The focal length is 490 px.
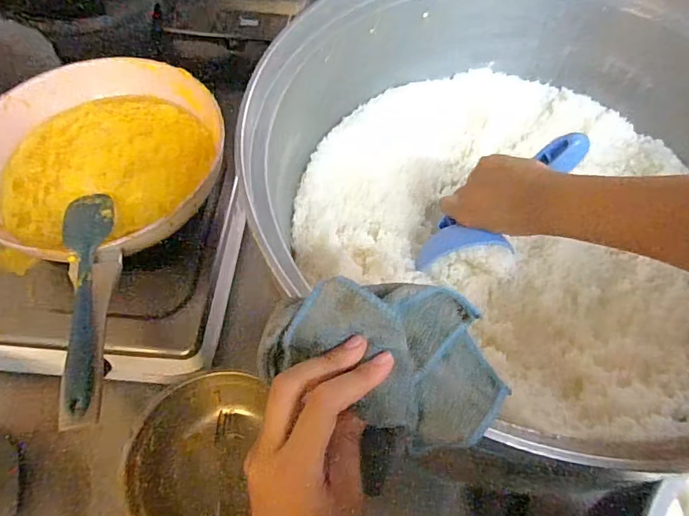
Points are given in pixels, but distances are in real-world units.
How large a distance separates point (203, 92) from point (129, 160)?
13.0 cm

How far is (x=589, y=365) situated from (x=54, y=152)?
64.6 cm

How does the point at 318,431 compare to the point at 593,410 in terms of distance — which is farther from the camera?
the point at 593,410

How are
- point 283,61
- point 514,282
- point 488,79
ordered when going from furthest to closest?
point 488,79 → point 514,282 → point 283,61

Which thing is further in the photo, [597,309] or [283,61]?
[597,309]

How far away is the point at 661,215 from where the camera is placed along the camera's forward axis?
0.306 meters

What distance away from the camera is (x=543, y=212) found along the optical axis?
0.388 metres

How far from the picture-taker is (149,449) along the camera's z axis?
56.3 cm

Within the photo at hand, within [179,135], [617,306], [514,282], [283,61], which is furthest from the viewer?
[179,135]

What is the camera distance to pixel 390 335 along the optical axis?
265 millimetres

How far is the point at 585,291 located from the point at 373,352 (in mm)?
318

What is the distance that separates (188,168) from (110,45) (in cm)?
47.0

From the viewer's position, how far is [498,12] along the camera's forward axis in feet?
1.693

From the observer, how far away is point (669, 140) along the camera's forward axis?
1.667 ft

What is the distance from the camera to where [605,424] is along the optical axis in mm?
355

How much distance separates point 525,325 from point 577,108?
10.14 inches

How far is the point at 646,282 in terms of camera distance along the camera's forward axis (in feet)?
1.522

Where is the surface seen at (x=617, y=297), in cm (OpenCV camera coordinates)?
(26.2, 3.8, 46.7)

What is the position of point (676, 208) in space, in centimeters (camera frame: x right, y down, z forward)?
(20.4, -3.0, 29.8)

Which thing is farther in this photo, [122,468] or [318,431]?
[122,468]

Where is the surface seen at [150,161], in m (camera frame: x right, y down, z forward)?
(-0.248, -0.123, 0.622)

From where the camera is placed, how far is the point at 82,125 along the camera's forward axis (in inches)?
25.05

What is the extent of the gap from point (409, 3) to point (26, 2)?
2.464 ft
